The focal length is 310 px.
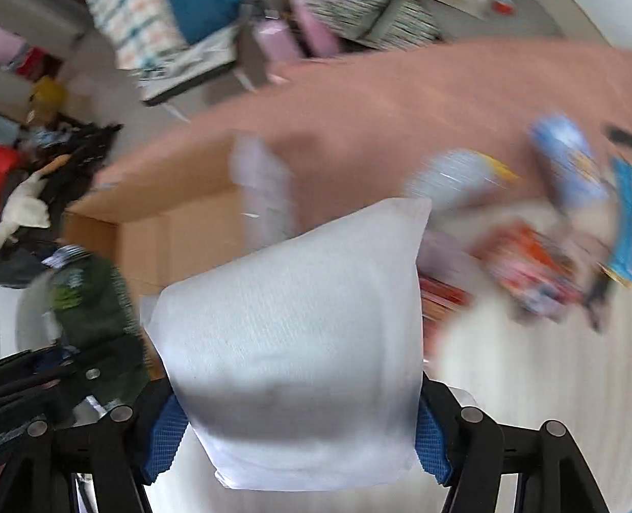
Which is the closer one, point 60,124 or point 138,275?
point 138,275

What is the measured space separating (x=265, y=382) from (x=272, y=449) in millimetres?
27

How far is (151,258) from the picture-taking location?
45.8 cm

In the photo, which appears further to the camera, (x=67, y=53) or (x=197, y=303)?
(x=67, y=53)

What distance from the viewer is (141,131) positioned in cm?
166.3

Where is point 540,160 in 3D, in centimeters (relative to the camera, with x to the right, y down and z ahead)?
(27.4, -11.7, 29.6)

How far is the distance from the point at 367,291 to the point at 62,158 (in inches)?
82.64

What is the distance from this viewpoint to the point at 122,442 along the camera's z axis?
59 mm

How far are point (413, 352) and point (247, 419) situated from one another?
5.8 cm

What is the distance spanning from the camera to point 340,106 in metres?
0.392

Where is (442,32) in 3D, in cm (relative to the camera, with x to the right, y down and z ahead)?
(35.9, -61.8, 65.4)

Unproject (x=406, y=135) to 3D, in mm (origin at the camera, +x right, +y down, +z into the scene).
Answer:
(113, -149, 358)

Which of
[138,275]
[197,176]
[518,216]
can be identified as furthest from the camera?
[138,275]

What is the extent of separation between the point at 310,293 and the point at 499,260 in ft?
0.971

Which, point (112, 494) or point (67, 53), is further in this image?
point (67, 53)

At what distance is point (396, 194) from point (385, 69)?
0.193m

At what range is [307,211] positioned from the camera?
0.387m

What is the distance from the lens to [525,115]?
0.307 m

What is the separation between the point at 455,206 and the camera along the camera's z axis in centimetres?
33.0

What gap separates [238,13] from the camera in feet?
2.652

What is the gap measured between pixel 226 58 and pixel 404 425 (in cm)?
113.7

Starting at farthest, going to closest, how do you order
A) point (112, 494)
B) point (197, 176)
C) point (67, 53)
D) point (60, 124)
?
point (67, 53)
point (60, 124)
point (197, 176)
point (112, 494)

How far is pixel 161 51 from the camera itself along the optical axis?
0.855 meters
